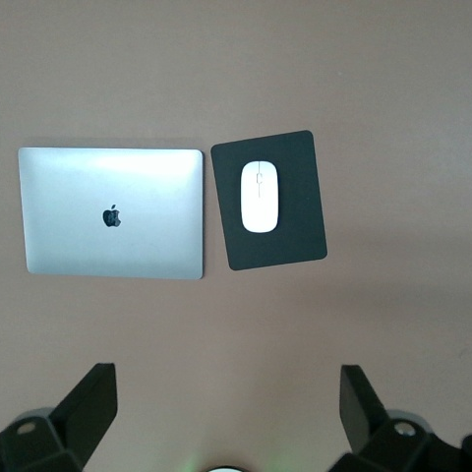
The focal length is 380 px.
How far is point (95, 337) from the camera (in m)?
0.671
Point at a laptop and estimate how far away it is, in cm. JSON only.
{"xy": [107, 211], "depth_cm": 62.7}
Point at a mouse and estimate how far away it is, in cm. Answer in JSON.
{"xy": [259, 181], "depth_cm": 59.7}
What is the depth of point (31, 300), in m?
0.665
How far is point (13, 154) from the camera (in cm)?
62.6
